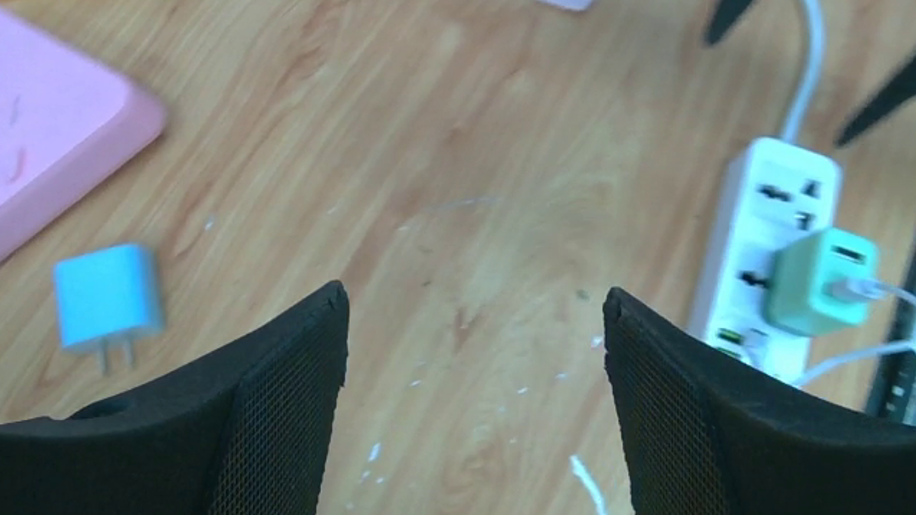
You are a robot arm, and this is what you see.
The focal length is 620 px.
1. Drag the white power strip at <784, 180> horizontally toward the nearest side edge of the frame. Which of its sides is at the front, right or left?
right
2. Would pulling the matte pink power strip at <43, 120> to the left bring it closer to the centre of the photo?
no
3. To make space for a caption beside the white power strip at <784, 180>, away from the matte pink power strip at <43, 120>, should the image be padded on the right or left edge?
right
